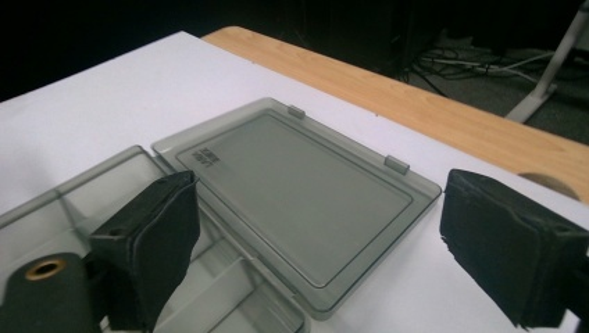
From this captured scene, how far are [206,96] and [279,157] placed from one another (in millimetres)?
150

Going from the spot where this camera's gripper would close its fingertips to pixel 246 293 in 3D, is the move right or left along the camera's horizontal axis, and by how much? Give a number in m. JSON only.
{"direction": "left", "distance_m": 0.038}

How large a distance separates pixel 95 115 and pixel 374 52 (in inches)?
49.92

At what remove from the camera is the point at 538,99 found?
130.7cm

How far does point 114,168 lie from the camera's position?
9.35 inches

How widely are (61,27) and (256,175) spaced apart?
0.72 meters

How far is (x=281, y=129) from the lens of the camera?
305mm

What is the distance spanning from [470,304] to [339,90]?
270 millimetres

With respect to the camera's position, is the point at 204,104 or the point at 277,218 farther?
the point at 204,104

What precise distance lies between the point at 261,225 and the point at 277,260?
32 millimetres

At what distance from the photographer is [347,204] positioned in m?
0.24

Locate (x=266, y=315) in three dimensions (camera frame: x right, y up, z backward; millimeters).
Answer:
(-17, -90, -182)

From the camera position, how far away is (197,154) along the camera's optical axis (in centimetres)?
27.2

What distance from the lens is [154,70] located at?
0.43 metres

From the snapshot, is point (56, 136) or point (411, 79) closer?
point (56, 136)

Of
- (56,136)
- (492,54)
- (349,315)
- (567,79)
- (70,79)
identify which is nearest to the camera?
(349,315)

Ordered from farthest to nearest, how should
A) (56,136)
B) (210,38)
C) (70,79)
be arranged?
1. (210,38)
2. (70,79)
3. (56,136)

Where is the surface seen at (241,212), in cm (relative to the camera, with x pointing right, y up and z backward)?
(-4.2, -3.7, -23.7)

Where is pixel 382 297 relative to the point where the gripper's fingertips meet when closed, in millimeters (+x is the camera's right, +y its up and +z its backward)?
(46, -74, -73)

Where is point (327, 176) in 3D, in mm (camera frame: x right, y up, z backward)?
(28, -9, -259)

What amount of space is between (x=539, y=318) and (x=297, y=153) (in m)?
0.23

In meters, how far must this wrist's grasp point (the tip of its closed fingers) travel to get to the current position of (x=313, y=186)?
0.14

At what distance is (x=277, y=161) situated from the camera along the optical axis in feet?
0.91

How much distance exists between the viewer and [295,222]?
22.8 centimetres

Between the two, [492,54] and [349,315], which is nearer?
[349,315]

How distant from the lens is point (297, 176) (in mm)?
262

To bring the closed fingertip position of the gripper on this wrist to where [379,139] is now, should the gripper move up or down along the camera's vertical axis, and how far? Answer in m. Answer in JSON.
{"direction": "up", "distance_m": 0.032}
